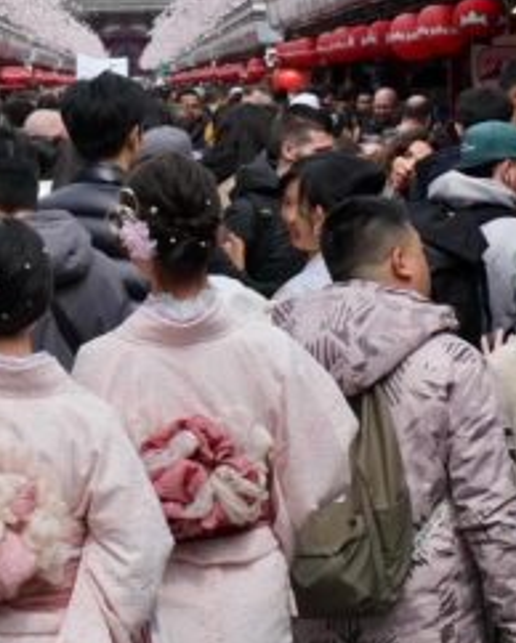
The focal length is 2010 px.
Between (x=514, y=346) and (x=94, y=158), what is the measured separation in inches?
87.2

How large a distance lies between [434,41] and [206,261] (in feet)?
50.8

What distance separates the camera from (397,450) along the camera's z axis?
454 cm

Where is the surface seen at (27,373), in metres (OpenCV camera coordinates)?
(-0.47, 0.11, 4.12)

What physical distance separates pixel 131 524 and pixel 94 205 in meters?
2.23

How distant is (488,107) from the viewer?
28.4 feet

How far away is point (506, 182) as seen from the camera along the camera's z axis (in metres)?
7.42

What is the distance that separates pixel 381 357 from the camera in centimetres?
457

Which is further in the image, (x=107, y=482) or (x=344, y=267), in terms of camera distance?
(x=344, y=267)

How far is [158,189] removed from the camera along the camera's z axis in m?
4.51

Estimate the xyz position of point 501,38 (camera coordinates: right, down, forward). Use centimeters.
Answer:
(225, -262, 1857)

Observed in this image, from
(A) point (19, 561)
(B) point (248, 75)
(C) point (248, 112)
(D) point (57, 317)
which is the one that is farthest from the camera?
(B) point (248, 75)

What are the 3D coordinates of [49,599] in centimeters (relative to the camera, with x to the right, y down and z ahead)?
(-41, 55, 403)

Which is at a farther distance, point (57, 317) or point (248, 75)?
point (248, 75)

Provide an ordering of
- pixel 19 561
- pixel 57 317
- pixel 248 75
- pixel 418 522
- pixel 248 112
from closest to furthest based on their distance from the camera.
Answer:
pixel 19 561
pixel 418 522
pixel 57 317
pixel 248 112
pixel 248 75

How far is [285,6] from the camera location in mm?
37609

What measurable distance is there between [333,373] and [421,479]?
31cm

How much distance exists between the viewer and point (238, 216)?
27.3 feet

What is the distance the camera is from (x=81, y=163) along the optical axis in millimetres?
6682

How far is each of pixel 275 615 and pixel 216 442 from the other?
0.42 metres

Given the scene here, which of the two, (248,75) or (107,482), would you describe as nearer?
(107,482)

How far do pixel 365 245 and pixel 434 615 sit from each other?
864 millimetres

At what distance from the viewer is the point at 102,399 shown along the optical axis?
4359 mm
